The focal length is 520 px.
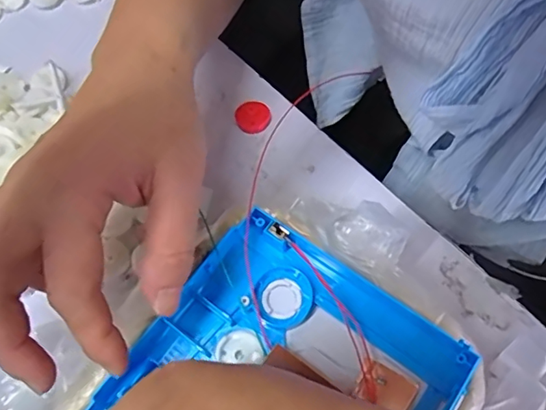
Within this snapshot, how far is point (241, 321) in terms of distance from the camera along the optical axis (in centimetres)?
26.1

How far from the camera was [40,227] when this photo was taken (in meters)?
0.202

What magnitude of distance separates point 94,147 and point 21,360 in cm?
9.1

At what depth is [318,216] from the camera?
277 millimetres

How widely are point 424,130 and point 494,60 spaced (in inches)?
2.98

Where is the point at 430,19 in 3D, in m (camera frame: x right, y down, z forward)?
(0.071, -0.084, 0.231)

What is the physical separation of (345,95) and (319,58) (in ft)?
0.248

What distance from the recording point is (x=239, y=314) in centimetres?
26.2

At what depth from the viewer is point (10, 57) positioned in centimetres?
37.9

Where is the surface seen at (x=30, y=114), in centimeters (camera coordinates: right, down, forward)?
(-16.0, -6.1, 34.8)

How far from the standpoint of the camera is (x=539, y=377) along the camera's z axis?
0.270 m

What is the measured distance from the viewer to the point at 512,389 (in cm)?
26.7

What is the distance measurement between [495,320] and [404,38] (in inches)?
6.33

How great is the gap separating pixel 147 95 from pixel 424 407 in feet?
0.616

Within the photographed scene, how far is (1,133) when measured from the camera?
13.32 inches

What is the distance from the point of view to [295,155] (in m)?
0.336

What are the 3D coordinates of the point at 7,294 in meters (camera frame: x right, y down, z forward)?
(-0.104, 0.035, 0.208)

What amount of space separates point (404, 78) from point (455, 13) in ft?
0.233
